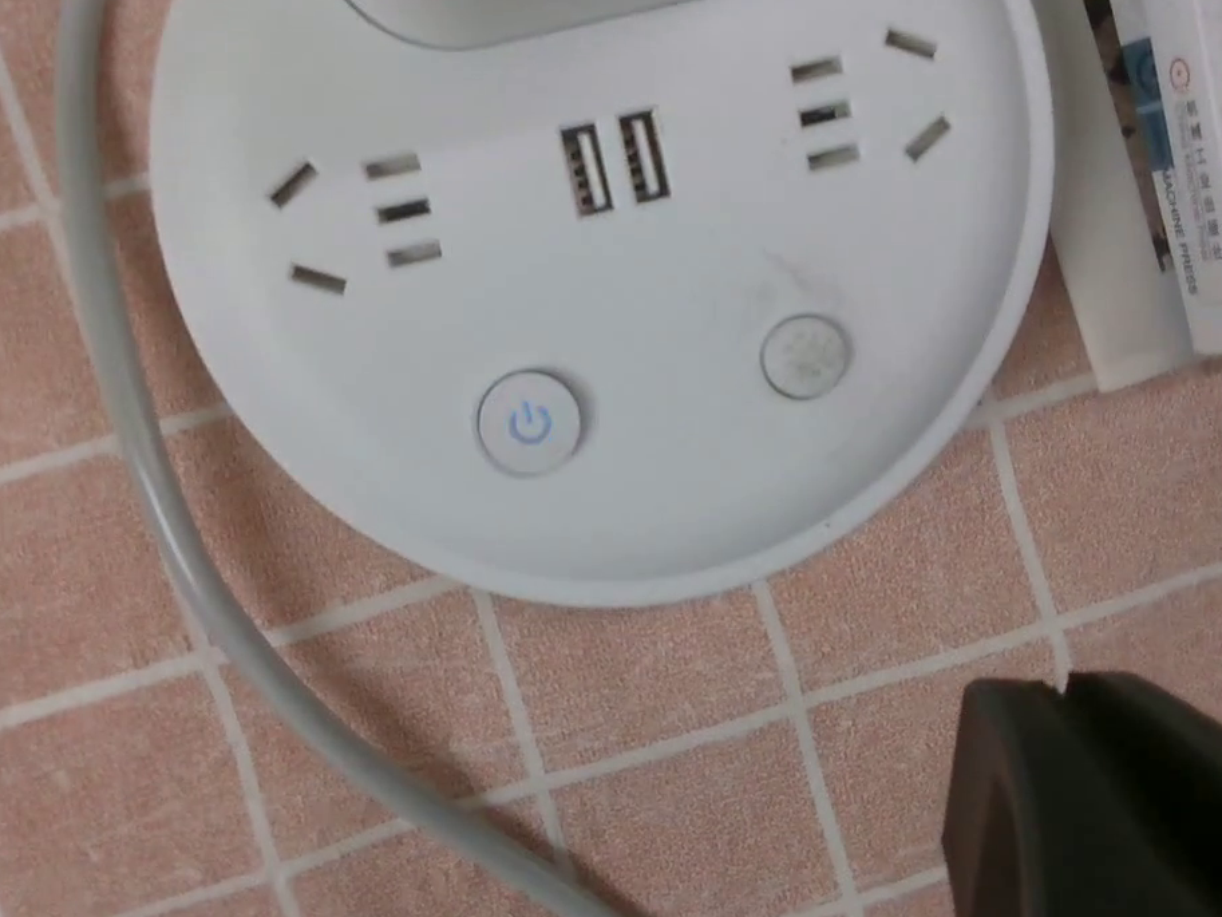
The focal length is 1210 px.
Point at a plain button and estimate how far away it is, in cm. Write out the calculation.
Pixel: (807, 358)
Opposite edges: (760, 357), (850, 357)
Size in pixels = 850 - 760 = 90 px
Real size: about 1.4 cm
Distance = focal length * real size / size in pixels = 1210 * 1.4 / 90 = 18.8 cm
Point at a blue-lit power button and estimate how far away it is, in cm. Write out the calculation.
Pixel: (529, 423)
Opposite edges: (530, 371), (530, 475)
Size in pixels = 475 - 371 = 104 px
Real size: about 1.5 cm
Distance = focal length * real size / size in pixels = 1210 * 1.5 / 104 = 17.5 cm
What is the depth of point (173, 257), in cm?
17.8
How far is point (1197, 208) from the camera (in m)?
0.184
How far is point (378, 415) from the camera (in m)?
0.179
